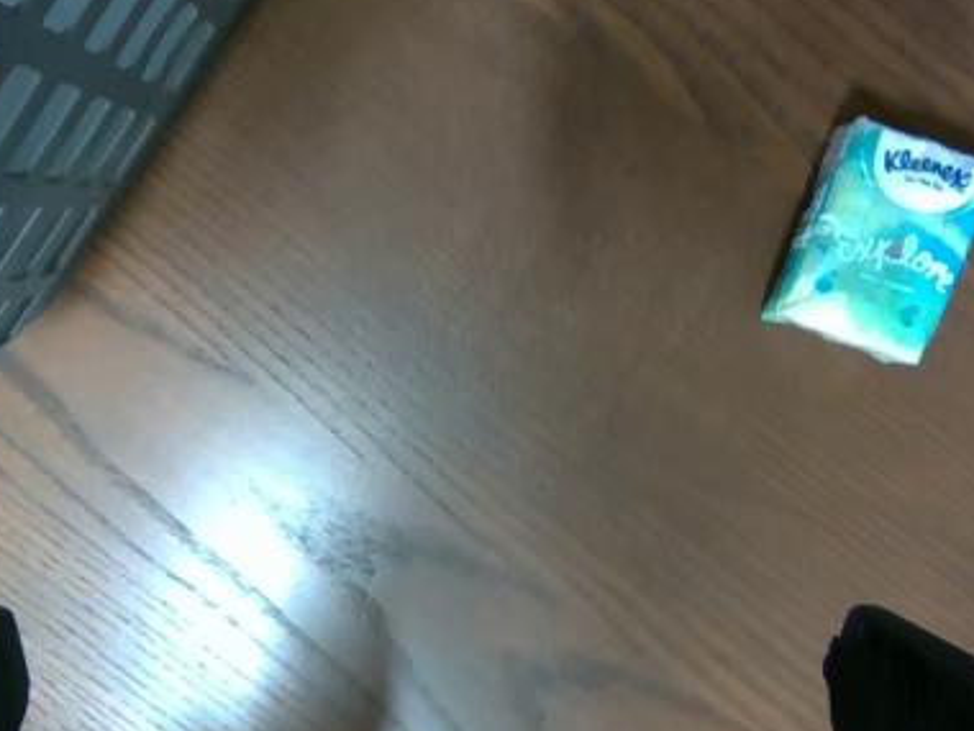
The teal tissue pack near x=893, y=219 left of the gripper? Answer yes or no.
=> no
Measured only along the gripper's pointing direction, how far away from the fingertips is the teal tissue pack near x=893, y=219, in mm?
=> around 204 mm
